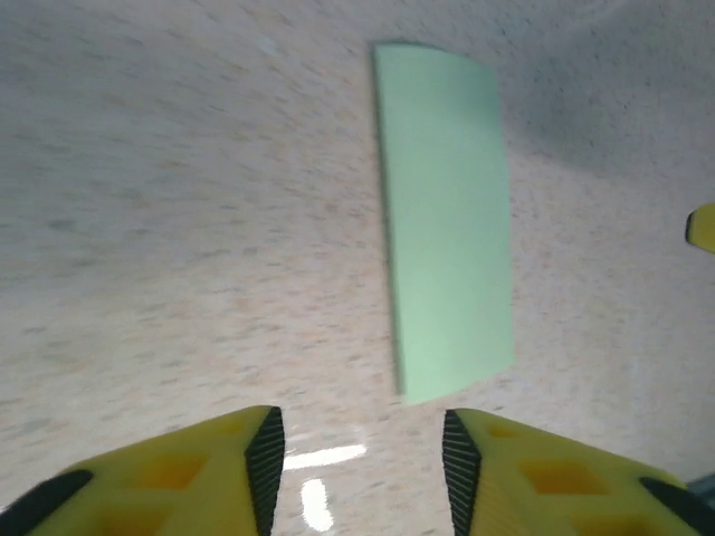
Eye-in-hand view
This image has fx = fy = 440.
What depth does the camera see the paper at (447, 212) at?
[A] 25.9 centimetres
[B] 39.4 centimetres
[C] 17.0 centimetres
[A] 25.9 centimetres
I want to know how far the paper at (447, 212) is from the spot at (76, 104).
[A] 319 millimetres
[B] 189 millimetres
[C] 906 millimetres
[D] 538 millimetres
[B] 189 millimetres
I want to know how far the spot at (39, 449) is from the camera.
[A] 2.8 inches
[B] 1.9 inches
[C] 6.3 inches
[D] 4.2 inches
[C] 6.3 inches
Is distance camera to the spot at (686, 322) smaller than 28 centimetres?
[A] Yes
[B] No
[B] No
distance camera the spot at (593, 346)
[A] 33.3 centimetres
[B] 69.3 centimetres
[A] 33.3 centimetres
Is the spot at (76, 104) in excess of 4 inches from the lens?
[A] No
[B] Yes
[B] Yes
